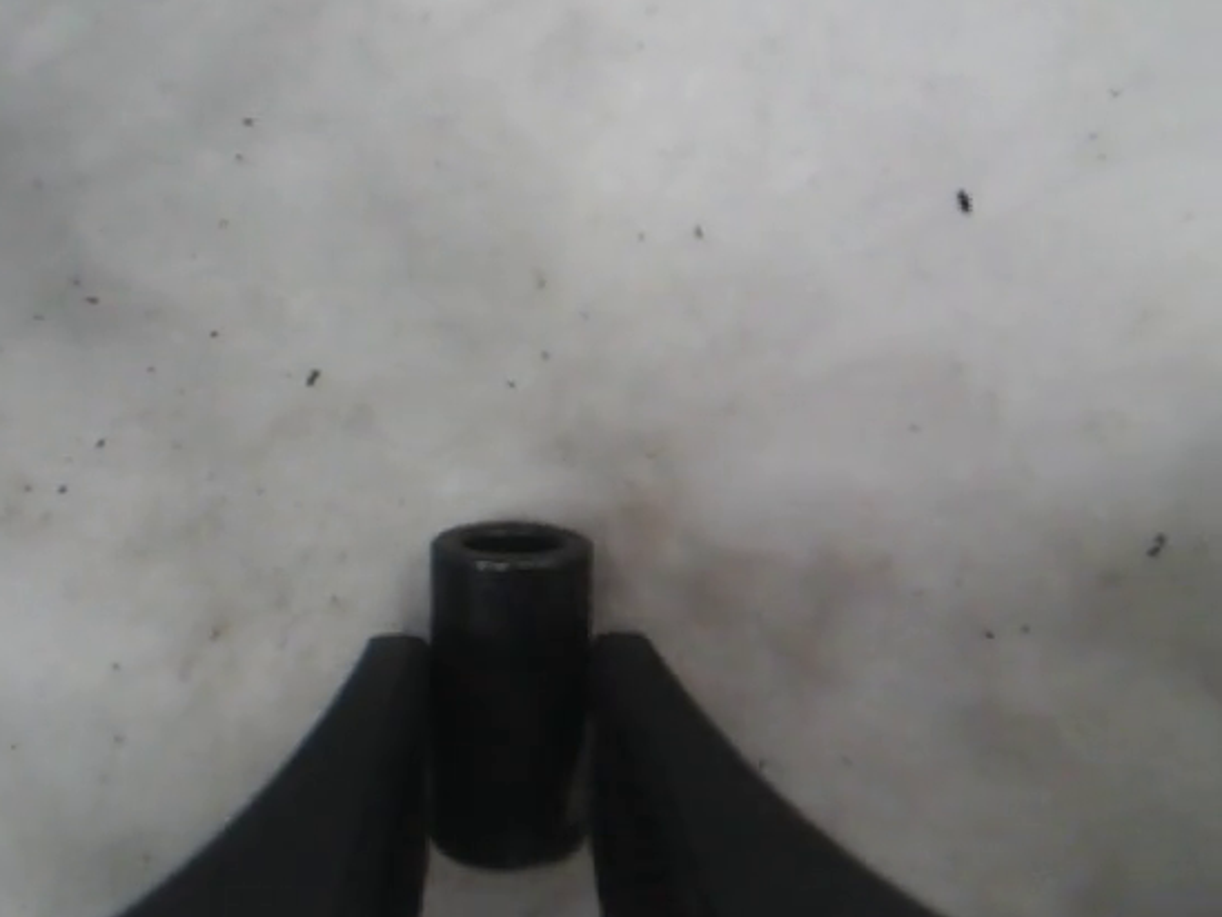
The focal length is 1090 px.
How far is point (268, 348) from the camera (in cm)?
12.6
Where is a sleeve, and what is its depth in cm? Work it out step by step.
Position in the image: (510, 684)
Opposite edges: (511, 521), (511, 866)
Apparent size = 866 − 521 = 345 px
Real size ≈ 3.5 cm
Distance from the camera = focal length × real size ÷ apparent size = 1090 × 3.5 ÷ 345 = 11.1 cm
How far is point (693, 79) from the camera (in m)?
0.120
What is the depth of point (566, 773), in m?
0.113
